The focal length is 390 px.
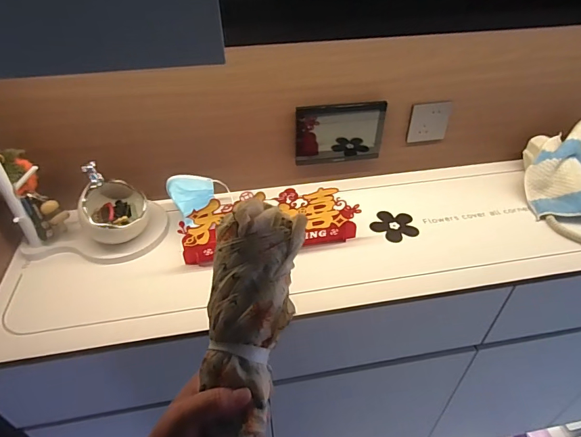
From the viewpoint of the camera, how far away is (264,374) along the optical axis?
33.0 cm

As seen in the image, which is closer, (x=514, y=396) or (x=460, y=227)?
(x=460, y=227)

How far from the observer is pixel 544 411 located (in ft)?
4.584

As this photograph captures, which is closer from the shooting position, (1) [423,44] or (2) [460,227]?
(1) [423,44]

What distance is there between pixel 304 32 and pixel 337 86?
220 mm

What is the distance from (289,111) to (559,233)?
565mm

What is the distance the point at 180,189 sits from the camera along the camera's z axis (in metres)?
0.706

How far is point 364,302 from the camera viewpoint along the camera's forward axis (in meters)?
0.737

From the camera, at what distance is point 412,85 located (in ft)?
2.443

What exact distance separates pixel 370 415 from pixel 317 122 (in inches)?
39.88

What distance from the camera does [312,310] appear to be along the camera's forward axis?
724 millimetres

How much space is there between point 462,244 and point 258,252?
544mm

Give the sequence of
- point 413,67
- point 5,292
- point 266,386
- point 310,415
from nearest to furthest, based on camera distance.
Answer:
point 266,386
point 5,292
point 413,67
point 310,415

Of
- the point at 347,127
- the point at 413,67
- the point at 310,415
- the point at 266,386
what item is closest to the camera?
the point at 266,386

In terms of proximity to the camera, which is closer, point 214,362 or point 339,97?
point 214,362

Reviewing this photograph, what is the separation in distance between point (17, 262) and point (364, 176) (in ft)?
2.219

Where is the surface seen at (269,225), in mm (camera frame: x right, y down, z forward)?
(-20, 7, 372)

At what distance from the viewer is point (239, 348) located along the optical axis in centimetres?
33.4

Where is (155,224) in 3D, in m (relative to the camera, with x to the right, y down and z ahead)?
(-0.253, 0.012, 0.736)

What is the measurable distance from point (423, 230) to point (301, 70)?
0.377 m

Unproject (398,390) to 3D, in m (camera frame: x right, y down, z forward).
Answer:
(0.377, 0.599, 1.355)

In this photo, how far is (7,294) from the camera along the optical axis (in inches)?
24.89

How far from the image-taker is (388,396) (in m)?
1.354
